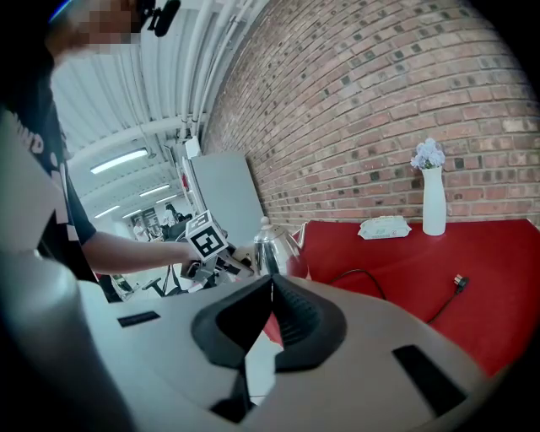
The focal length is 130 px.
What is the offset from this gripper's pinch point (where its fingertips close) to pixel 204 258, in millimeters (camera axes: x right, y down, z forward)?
(-133, 42, 133)

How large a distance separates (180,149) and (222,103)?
6.109 ft

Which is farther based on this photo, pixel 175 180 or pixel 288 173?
pixel 175 180

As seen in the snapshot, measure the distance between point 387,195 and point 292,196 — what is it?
62.7 cm

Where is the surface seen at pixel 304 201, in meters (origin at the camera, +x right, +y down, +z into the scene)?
(0.231, -0.083, 0.886)

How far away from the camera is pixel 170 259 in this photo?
259 mm

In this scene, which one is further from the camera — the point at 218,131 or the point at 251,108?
the point at 218,131

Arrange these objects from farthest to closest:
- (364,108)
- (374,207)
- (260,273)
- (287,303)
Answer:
(374,207) → (364,108) → (260,273) → (287,303)

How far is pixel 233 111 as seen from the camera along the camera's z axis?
1.159 m

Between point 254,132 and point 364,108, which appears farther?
point 254,132

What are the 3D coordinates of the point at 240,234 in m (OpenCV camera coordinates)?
(-0.283, 0.203, 1.144)

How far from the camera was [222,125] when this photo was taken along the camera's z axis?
1.478 m

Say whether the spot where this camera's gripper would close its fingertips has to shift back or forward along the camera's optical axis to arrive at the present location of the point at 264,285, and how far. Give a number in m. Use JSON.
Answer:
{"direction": "back", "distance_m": 0.023}

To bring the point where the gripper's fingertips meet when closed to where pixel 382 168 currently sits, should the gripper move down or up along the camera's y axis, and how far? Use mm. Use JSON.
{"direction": "up", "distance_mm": 249}

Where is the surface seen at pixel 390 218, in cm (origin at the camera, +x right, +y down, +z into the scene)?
(48.3, 2.5, 40.9)

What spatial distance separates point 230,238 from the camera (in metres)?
1.087

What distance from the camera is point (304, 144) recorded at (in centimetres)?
71.2

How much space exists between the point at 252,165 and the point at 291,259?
112.4 cm

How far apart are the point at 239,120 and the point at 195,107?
3.093 ft

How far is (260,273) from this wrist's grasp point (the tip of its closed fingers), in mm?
251

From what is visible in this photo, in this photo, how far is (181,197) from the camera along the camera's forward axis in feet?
13.568

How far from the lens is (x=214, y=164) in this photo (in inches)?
39.99

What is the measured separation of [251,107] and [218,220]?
3.385ft

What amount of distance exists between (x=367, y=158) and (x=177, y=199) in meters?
5.275

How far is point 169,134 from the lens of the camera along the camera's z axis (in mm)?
2115

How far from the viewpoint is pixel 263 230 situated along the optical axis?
1.137 ft

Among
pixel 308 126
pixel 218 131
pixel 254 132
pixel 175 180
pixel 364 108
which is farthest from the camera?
pixel 175 180
